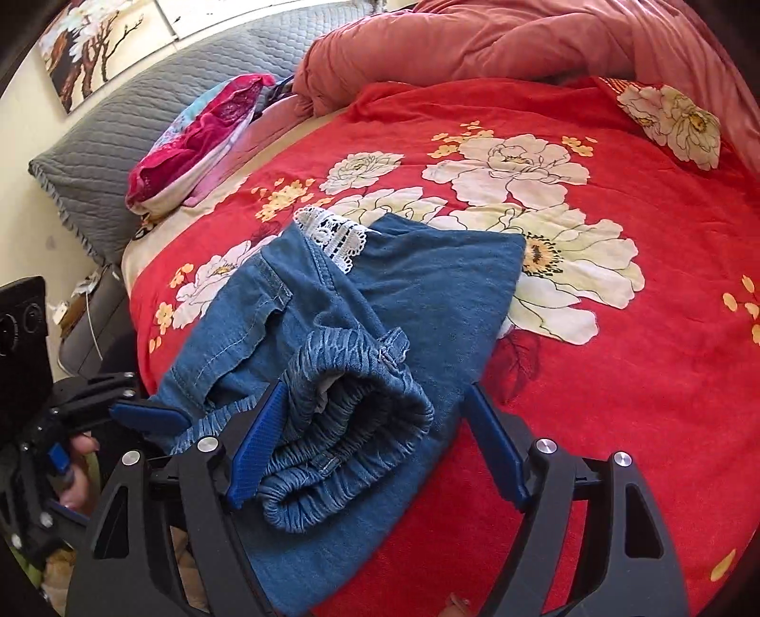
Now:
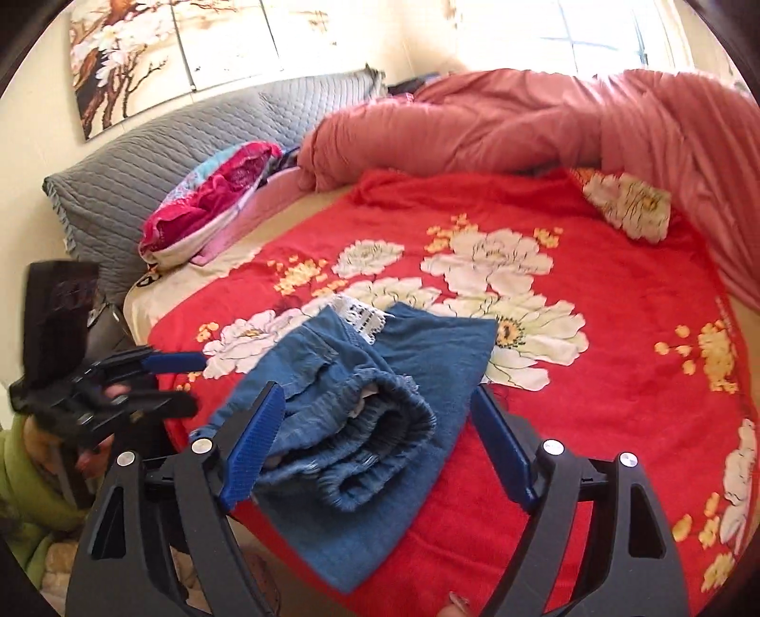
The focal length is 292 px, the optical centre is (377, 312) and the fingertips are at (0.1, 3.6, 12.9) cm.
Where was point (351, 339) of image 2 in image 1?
[319, 268]
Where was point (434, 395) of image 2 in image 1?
[431, 352]
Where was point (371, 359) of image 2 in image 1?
[341, 299]
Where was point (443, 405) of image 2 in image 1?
[443, 369]
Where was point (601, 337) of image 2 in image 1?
[658, 273]
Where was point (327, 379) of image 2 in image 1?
[280, 340]
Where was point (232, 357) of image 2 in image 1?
[199, 301]
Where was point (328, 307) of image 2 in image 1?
[293, 224]
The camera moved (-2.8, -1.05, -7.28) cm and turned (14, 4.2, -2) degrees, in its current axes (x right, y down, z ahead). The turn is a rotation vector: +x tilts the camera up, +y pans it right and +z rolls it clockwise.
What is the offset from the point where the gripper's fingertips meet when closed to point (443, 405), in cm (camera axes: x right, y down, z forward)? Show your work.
In image 1: (443, 369)
Lens distortion: too large to triangulate
Depth by eye ≈ 19.1 cm
Right of the camera ≈ 4.5 cm
Down from the camera ≈ 6.5 cm
From the fingertips = (right, down, depth) − fingertips = (4.5, 6.5, 19.1) − (0.1, 3.6, 12.9) = (4.4, 2.9, 6.2) cm
Between the fingers? no
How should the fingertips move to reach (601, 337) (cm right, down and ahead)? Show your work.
In image 1: (658, 273)
Lens distortion: too large to triangulate
Depth by eye ≈ 21.4 cm
Right of the camera ≈ 21.0 cm
Down from the camera ≈ 2.3 cm
From the fingertips = (right, down, depth) − fingertips = (21.0, 2.3, 21.4) − (0.1, 3.6, 12.9) = (20.9, -1.3, 8.5) cm
Between the fingers? no
